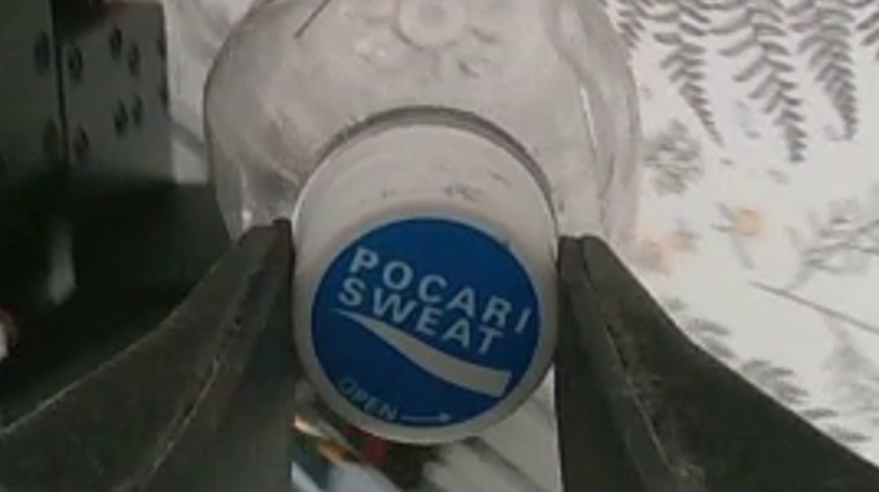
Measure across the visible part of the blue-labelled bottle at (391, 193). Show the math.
True size ≈ 6.2 cm
Opposite edges: (221, 206), (633, 175)
Apparent size = √((633 − 221)² + (206 − 175)²) = 413 px
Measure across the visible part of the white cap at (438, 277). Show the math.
True size ≈ 2.7 cm
Opposite edges: (296, 277), (555, 277)
Apparent size = 555 − 296 = 259 px
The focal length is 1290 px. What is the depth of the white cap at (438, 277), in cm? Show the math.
Depth = focal length × true size ÷ apparent size = 1290 × 2.7 ÷ 259 = 13.4 cm
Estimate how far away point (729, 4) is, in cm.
40.3
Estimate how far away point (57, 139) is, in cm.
21.3
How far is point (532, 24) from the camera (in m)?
0.178
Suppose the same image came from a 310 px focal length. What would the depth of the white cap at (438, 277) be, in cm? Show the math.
Depth = focal length × true size ÷ apparent size = 310 × 2.7 ÷ 259 = 3.2 cm
